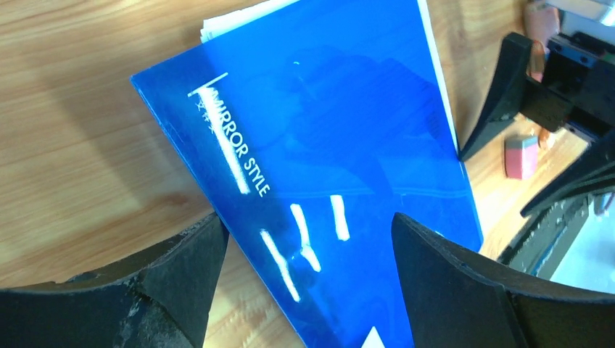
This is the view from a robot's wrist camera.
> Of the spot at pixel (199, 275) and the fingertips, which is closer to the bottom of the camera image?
the spot at pixel (199, 275)
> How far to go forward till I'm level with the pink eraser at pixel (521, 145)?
about 18 centimetres
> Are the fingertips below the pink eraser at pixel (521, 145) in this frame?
yes
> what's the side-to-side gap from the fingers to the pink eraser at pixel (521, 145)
25 centimetres to the right
